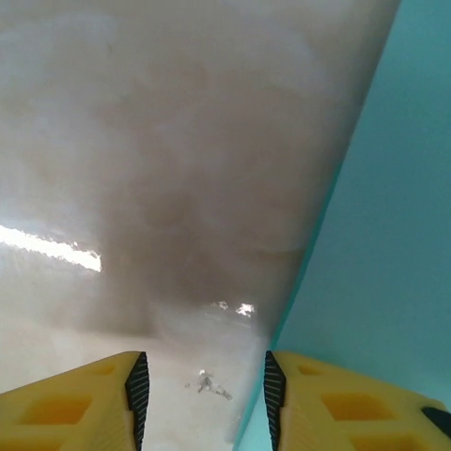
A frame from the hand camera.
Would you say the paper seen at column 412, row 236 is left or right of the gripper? Right.
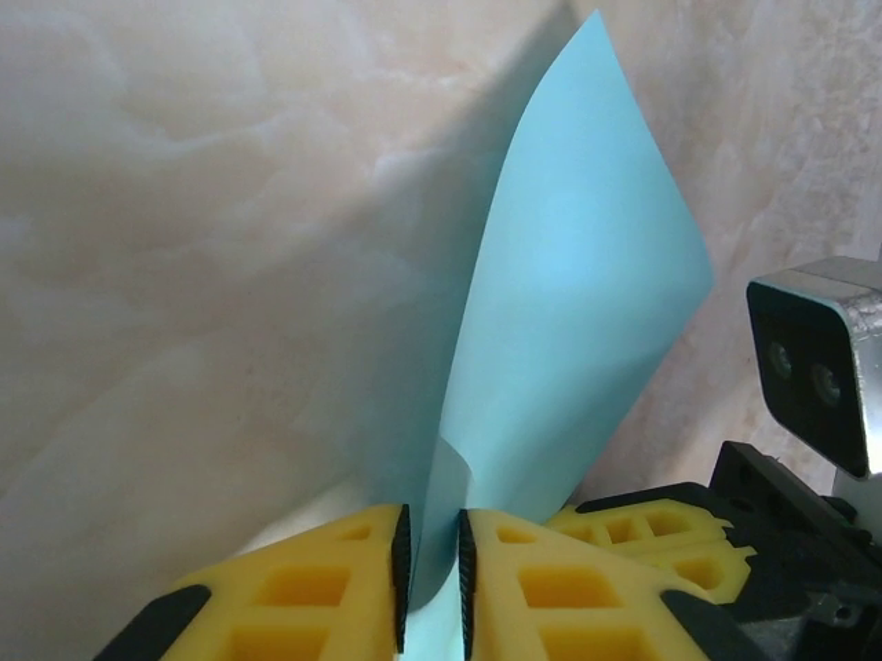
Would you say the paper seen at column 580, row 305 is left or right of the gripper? Right.
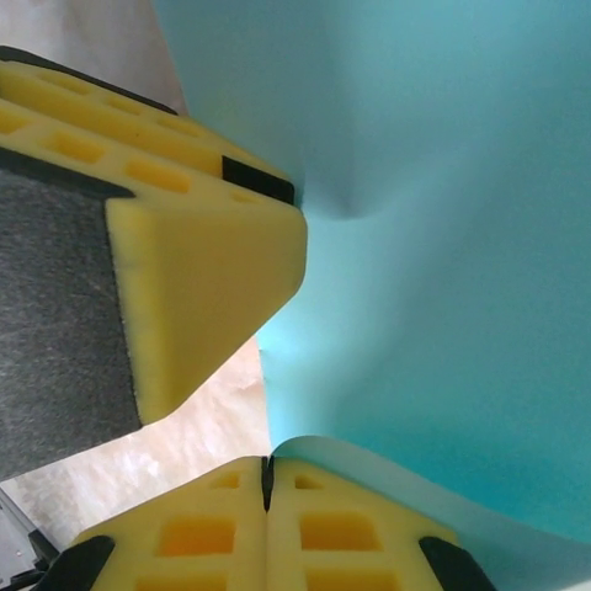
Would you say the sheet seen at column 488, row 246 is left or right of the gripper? Right.
